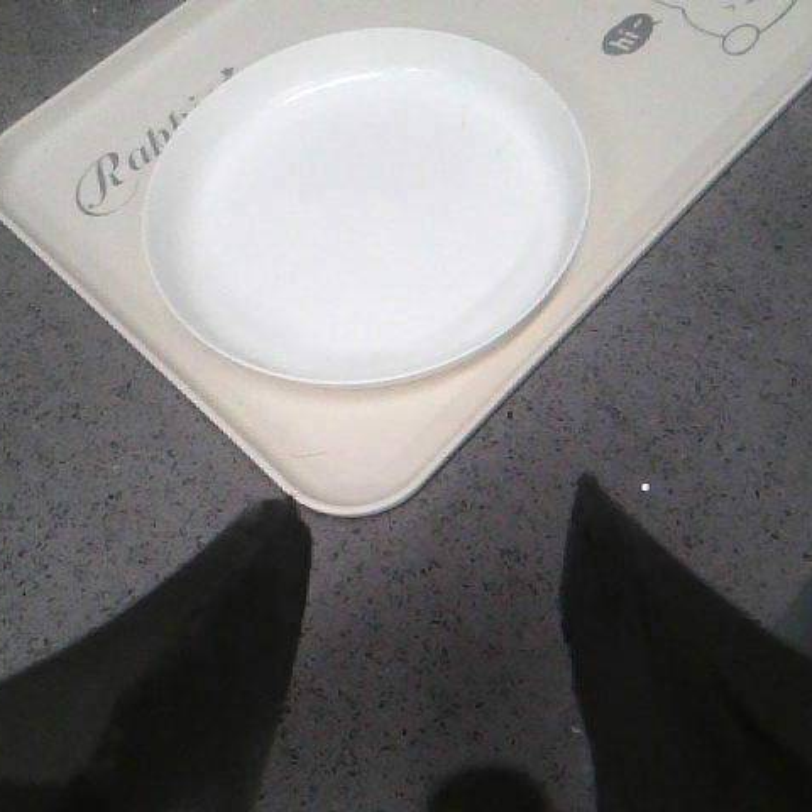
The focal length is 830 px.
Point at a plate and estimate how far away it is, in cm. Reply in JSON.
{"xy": [369, 203], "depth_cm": 35.9}
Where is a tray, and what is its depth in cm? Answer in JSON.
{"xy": [669, 85], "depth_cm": 37.7}
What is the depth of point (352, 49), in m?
0.39
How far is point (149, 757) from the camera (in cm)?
7.1
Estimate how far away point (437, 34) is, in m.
0.38
